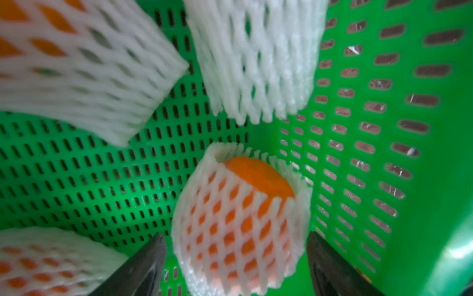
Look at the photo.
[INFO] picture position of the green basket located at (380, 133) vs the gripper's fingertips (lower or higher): higher
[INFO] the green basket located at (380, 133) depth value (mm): 58
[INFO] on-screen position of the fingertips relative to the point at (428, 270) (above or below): above
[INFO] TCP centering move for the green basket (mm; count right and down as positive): (51, -66)
